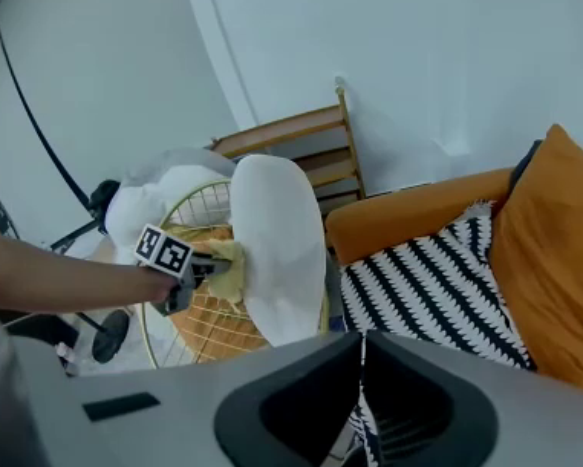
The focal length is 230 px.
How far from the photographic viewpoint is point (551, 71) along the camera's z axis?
0.821 feet

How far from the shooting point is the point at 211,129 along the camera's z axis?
1.35 m

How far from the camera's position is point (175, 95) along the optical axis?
48.73 inches

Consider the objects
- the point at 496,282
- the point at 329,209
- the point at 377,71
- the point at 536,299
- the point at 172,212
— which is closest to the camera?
the point at 536,299

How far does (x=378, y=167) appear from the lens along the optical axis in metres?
1.23

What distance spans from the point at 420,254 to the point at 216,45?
1.23m

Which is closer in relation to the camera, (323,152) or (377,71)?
(377,71)

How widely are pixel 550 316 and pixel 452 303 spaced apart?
219 millimetres

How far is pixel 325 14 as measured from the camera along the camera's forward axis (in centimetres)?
76.6

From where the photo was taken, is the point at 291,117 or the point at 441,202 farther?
the point at 291,117

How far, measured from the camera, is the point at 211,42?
0.91 meters

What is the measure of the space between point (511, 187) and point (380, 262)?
1.423 feet

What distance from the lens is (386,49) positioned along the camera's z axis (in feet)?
2.65

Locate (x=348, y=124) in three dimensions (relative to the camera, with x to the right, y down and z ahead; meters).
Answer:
(0.194, -0.410, 0.796)

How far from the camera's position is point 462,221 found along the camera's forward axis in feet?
1.61

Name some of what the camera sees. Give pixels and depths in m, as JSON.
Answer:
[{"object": "chair", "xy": [210, 300], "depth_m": 0.713}, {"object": "orange sofa", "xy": [400, 209], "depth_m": 0.550}, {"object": "black-and-white patterned cushion", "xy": [438, 284], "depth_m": 0.480}]

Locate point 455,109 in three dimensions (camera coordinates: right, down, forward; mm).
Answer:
(745, -608, 818)

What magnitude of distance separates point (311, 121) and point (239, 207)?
597 millimetres
